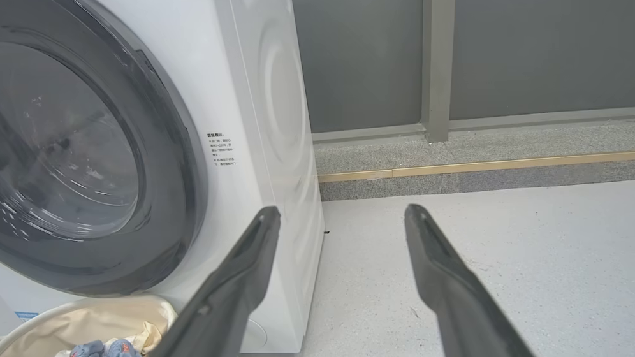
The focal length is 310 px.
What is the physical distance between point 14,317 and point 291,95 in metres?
0.763

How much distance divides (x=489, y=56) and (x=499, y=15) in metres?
0.148

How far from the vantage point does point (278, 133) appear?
57.0cm

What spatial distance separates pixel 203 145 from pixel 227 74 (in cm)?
10.6

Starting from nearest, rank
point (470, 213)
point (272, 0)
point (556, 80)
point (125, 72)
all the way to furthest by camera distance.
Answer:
point (125, 72), point (272, 0), point (470, 213), point (556, 80)

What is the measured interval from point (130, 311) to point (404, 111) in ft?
3.763

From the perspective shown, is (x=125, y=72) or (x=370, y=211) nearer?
(x=125, y=72)

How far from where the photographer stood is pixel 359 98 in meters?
1.320

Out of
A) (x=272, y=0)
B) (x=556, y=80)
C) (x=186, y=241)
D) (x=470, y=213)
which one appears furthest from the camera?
(x=556, y=80)

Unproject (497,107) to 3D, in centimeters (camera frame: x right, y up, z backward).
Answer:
(75.6, 29.9, -126.0)

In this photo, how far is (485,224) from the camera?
3.084 feet

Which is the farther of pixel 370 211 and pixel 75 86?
pixel 370 211

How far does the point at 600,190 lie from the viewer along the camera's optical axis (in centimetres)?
97.9

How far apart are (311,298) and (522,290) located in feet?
1.618

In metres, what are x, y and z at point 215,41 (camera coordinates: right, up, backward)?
(-0.122, 0.164, -0.382)

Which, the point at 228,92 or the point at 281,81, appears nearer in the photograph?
the point at 228,92

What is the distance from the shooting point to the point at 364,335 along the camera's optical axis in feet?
2.213

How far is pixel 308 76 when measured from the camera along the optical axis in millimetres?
1291

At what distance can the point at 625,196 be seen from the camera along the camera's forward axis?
3.046 feet

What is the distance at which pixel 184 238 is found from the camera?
0.477 meters

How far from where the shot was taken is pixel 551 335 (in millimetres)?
595

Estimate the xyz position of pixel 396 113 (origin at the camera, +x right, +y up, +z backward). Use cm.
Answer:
(33.7, 28.2, -133.2)

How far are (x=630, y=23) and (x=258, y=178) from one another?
1524 mm
